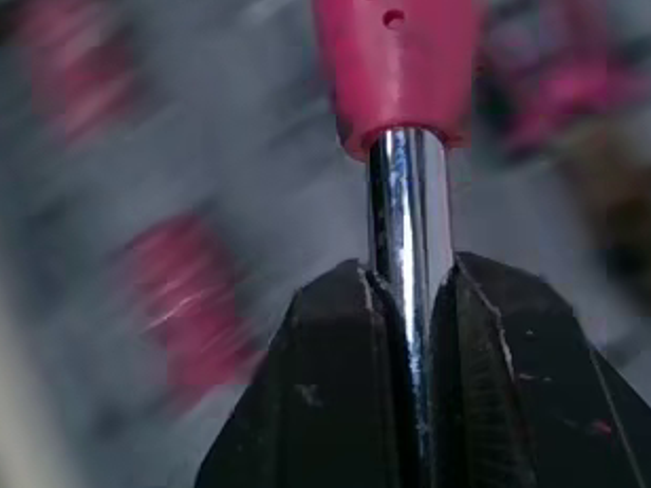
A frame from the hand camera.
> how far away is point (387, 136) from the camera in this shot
Close to 9.7 centimetres.
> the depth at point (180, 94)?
23.4 centimetres or so.
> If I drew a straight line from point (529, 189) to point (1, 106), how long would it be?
~15.0 centimetres
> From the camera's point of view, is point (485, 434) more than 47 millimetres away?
yes
